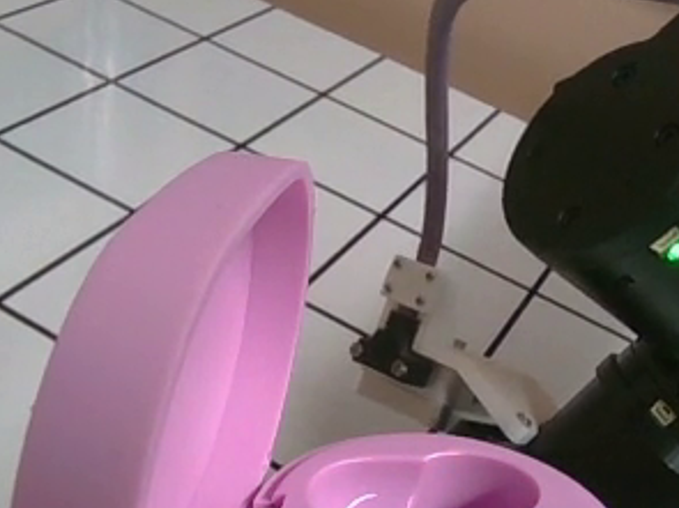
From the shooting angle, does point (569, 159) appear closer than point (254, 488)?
No

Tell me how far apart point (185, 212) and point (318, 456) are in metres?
0.042

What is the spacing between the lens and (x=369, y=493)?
3.98 inches

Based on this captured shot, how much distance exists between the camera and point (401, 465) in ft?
0.335

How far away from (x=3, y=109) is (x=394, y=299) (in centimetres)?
34.4

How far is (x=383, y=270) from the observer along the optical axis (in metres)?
0.504

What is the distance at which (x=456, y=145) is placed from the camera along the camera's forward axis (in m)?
0.634

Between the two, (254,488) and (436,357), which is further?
(436,357)

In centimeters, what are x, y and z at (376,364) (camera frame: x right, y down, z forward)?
(1.3, 3.8, 30.8)

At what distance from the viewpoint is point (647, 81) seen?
0.684ft

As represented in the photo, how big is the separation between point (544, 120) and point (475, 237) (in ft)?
1.047

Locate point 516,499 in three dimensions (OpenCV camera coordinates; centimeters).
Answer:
(2.0, 2.8, 10.0)

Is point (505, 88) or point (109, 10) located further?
point (505, 88)

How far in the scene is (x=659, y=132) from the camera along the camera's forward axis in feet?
0.651

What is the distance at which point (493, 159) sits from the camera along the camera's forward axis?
63.1 cm

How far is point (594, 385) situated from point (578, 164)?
0.082 metres

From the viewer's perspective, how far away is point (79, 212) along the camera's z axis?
49.2 cm

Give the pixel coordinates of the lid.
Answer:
(159, 433)
